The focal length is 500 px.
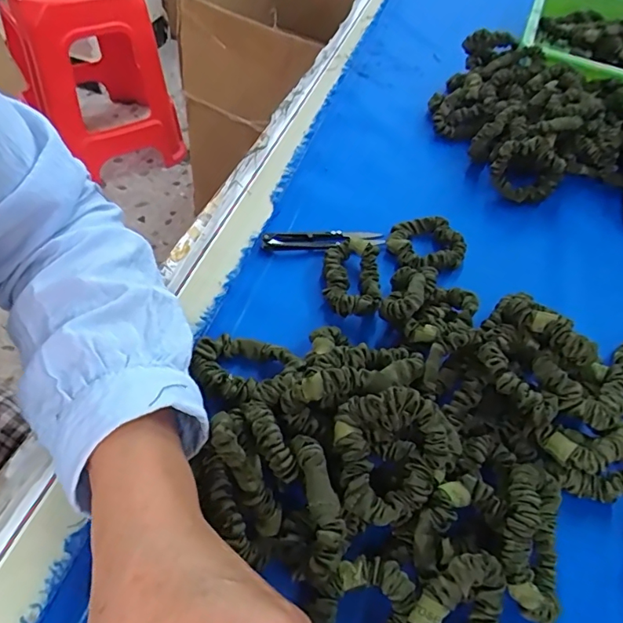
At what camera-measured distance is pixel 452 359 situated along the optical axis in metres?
0.343

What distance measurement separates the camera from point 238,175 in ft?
1.447

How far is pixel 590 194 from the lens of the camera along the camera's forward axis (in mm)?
488

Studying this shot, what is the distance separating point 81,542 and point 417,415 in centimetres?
18.5

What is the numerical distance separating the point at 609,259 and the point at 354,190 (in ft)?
0.824

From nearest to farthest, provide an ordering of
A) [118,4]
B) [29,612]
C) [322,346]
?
1. [29,612]
2. [322,346]
3. [118,4]

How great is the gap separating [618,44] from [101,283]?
0.720m

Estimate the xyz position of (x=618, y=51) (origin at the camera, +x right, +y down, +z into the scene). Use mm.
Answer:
(400, -339, 651)

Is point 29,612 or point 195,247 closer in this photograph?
point 29,612

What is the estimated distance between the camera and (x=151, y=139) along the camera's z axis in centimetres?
146.2

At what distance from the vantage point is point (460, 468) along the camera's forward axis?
0.948ft

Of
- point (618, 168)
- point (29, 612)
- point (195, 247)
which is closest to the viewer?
point (29, 612)

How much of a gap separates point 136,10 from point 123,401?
4.312 ft

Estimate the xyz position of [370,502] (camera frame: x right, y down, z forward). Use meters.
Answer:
(0.030, 0.097, 0.253)

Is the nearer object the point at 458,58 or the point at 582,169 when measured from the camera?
the point at 582,169

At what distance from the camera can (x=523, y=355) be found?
335 millimetres

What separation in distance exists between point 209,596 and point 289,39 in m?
0.855

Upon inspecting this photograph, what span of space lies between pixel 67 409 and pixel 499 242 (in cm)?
40.1

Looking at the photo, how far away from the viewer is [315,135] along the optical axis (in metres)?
0.505

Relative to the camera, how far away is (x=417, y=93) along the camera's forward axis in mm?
580

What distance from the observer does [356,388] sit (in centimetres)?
27.9

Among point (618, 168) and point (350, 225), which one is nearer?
point (350, 225)

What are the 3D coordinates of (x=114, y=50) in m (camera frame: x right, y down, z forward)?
(-0.595, -0.786, 1.505)
